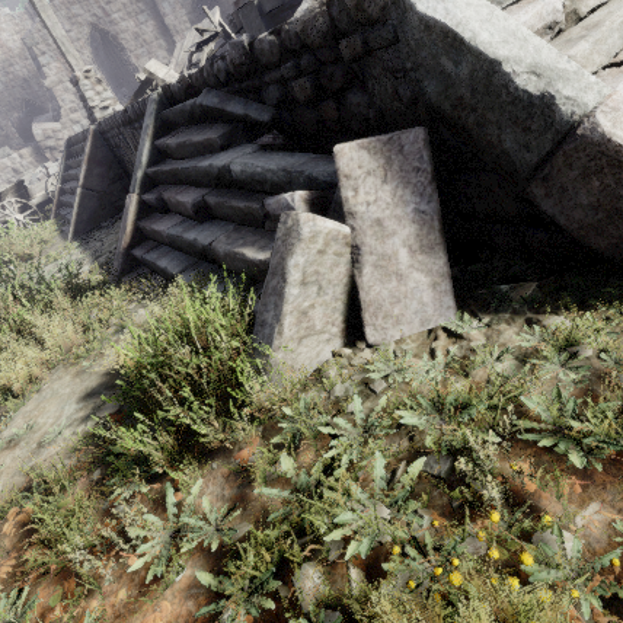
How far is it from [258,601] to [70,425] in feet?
7.21

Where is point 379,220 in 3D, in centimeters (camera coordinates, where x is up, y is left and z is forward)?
(50, -37, 253)

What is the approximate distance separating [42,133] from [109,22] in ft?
22.7

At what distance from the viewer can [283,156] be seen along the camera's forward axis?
3.40 metres

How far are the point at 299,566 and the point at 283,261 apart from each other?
1447 millimetres

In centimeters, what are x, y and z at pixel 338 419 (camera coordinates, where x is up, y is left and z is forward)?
(-50, -12, 217)

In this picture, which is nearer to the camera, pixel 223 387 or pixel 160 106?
pixel 223 387

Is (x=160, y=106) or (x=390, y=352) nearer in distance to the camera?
(x=390, y=352)

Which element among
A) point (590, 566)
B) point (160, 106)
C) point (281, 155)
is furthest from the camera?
point (160, 106)

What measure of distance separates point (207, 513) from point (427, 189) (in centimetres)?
193

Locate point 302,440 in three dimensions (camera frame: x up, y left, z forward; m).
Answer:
(-0.61, 0.05, 2.25)

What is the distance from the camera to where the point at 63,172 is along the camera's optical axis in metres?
11.7

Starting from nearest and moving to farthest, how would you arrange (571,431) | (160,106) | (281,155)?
(571,431) → (281,155) → (160,106)

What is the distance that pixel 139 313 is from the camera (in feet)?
14.2

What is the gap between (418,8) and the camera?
222 cm

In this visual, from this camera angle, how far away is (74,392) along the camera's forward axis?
3624 millimetres

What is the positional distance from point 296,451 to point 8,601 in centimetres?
143

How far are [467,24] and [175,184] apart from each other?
137 inches

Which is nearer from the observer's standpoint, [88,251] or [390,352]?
[390,352]

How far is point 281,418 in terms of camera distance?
2329 millimetres

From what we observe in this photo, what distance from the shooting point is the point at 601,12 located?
2.63 meters

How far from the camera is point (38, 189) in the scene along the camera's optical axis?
13392 mm

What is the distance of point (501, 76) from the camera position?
6.96ft
